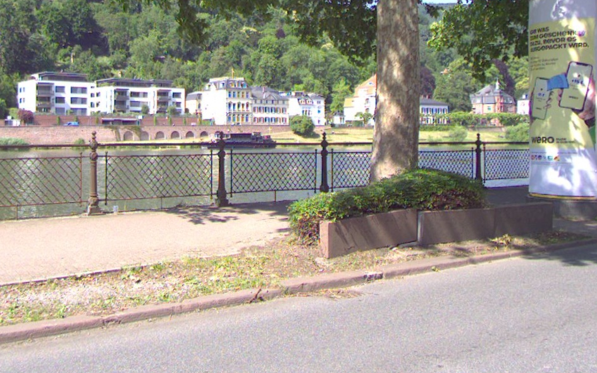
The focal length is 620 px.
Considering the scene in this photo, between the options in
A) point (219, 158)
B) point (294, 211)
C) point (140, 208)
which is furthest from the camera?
point (219, 158)

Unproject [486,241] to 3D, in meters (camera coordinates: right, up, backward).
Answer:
(2.40, -0.66, -8.89)

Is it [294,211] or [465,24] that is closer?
[294,211]

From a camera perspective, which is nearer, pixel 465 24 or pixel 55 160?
pixel 55 160

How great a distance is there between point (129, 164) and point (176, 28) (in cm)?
238

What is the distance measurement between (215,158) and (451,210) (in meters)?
4.31

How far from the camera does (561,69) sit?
11687 millimetres

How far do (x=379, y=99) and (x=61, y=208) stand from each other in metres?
5.18

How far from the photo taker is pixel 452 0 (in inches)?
944

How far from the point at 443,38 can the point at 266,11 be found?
8.19 metres

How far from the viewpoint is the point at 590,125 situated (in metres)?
11.8

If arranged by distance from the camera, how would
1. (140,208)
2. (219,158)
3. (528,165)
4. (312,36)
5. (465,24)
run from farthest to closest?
(465,24) > (312,36) > (528,165) > (219,158) > (140,208)

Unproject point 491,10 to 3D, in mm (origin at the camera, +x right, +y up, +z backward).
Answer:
(5786, 5193, -19984)

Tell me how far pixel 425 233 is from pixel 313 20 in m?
11.0

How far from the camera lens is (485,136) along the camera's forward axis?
54.6ft

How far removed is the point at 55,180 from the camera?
30.7 ft

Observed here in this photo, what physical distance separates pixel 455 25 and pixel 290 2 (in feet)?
30.0

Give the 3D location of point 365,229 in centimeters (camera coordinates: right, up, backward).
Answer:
(77, -48, -791)

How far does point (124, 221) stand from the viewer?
8808 mm

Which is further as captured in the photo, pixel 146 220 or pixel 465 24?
pixel 465 24

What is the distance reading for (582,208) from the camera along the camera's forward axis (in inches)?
466

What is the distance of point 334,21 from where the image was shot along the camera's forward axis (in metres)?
16.7

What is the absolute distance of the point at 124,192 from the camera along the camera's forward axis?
10281mm
